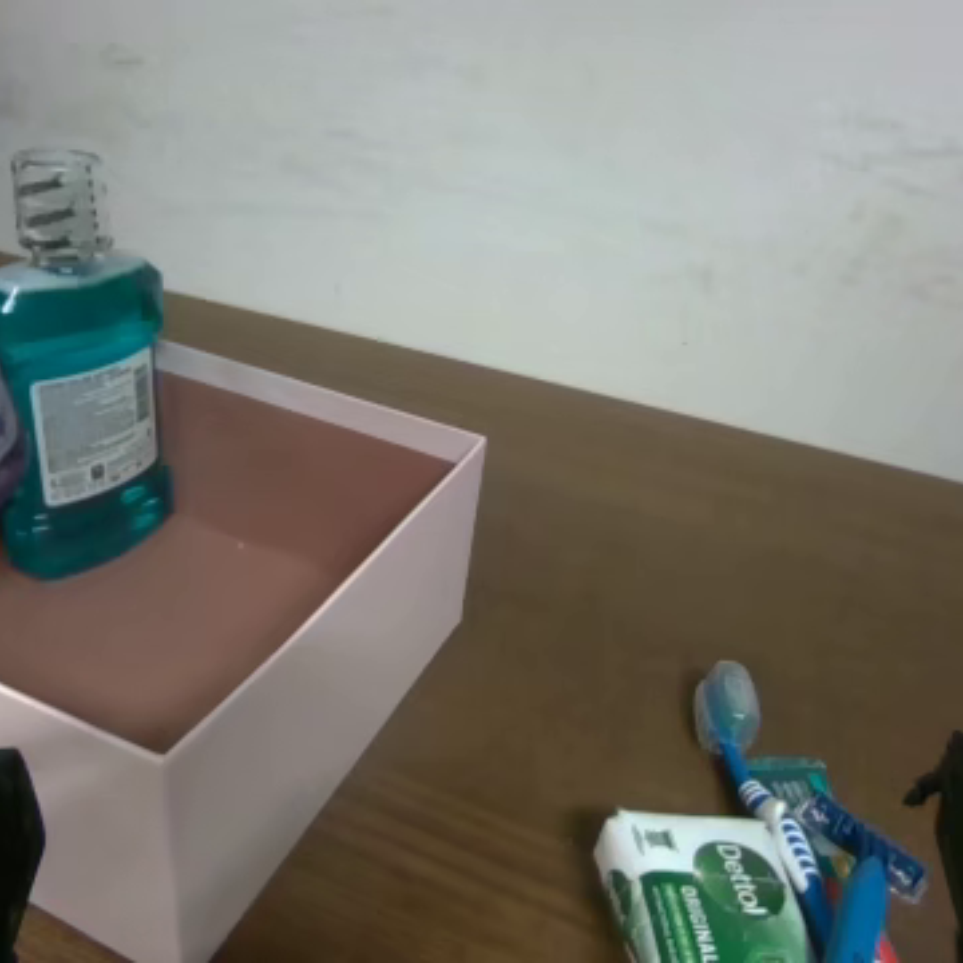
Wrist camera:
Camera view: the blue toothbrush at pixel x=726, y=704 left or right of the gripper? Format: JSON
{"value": "right"}

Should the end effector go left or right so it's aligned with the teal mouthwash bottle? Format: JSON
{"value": "left"}

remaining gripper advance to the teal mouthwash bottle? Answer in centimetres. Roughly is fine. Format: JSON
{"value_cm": 25}

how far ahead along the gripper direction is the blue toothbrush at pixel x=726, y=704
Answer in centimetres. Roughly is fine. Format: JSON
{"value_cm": 19}

